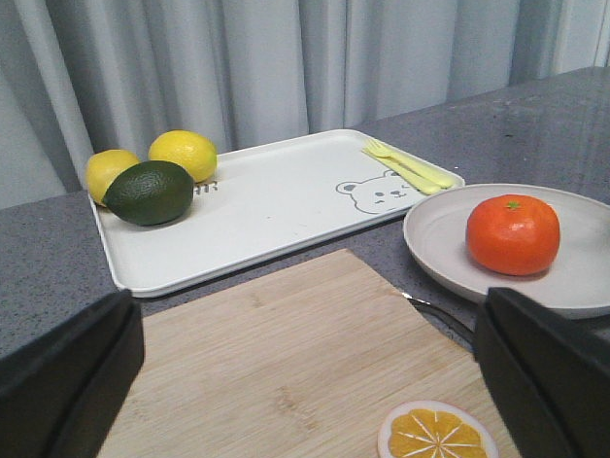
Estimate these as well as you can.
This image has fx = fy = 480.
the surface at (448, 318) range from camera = 35.2 centimetres
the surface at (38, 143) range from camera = 54.8 centimetres
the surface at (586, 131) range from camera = 70.2 centimetres
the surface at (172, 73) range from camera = 60.9 centimetres
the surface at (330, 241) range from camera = 45.2 centimetres
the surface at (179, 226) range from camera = 48.3 centimetres
